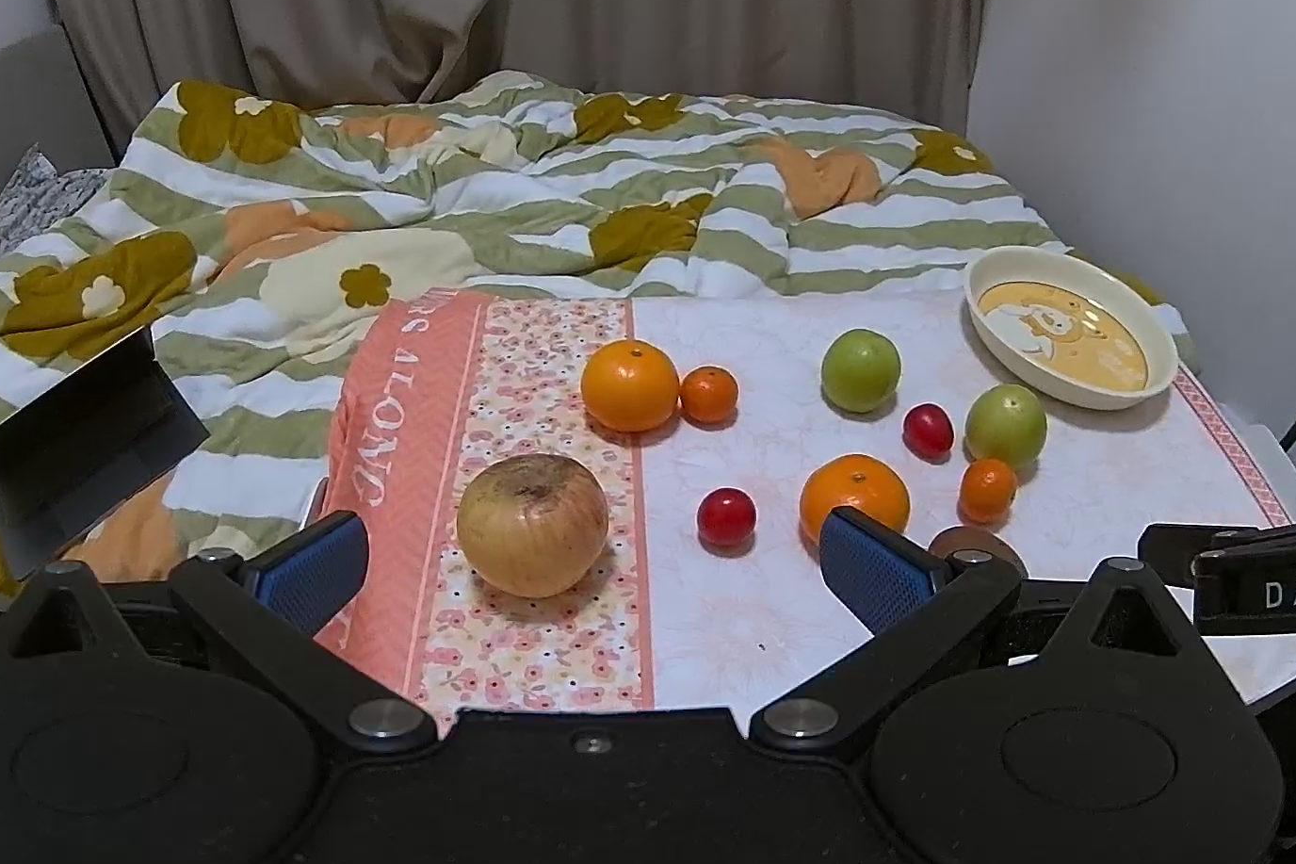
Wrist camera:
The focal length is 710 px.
Input: If a cursor that belongs on the brownish-yellow round fruit at pixel (534, 517) sat on the large orange at pixel (864, 483) instead, which way would it be off, right or left?
Output: right
Input: Is the statement that the brownish-yellow round fruit at pixel (534, 517) outsizes the red cherry tomato at pixel (727, 513) in real life untrue?
Output: no
Input: Which would take more wrapping paper to cover completely, the red cherry tomato at pixel (727, 513) or the brownish-yellow round fruit at pixel (534, 517)?
Output: the brownish-yellow round fruit
Input: Within the frame, could more equal-width items be lined up side by side to the right of the large orange at pixel (864, 483) than to its left?
Output: no
